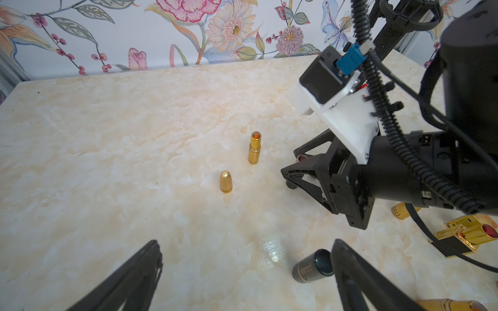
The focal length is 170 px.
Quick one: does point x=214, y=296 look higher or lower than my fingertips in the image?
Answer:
lower
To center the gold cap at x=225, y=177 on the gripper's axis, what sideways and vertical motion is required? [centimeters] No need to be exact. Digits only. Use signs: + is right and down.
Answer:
-3, 5
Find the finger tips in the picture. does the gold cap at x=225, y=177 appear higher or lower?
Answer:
higher
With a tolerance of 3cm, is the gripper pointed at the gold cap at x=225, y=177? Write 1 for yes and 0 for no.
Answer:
0
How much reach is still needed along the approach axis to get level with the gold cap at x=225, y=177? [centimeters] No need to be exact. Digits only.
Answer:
14
